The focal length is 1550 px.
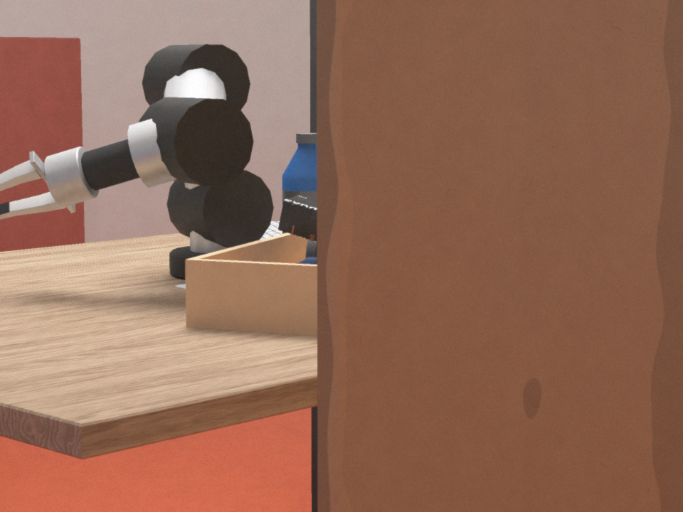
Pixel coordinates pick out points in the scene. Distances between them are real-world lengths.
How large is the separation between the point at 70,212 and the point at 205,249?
2440 mm

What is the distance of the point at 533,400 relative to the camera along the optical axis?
119.4 centimetres

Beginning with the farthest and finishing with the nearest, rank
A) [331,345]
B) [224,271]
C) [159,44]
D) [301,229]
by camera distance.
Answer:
[159,44], [301,229], [224,271], [331,345]

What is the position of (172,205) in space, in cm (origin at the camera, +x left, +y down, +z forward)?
(23.1, -6.9, 212.1)

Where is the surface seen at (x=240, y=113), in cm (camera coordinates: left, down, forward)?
(12.1, -17.2, 186.7)

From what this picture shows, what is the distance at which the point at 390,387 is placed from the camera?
3.513ft

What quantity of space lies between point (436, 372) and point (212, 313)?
62.8 centimetres

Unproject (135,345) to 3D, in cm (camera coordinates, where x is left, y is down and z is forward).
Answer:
(21.2, 9.3, 159.8)

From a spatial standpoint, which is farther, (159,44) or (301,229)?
(159,44)

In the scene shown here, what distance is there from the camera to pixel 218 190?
6.718 ft

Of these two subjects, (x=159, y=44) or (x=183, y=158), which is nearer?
(x=183, y=158)

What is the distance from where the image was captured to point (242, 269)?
1.677 m

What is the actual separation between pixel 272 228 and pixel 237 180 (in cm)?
50.7

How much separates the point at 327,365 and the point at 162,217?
4.464 meters

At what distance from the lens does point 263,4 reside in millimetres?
5658

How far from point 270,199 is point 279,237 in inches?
7.07

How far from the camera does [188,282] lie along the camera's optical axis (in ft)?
5.587

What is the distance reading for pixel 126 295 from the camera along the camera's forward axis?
1.944 m

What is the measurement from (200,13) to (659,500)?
4344 mm

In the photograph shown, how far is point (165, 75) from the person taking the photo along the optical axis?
203.8 cm

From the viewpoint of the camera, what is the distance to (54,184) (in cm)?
189.9

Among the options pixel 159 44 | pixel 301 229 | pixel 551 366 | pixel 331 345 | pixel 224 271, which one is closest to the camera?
pixel 331 345

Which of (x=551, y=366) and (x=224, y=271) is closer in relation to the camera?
(x=551, y=366)
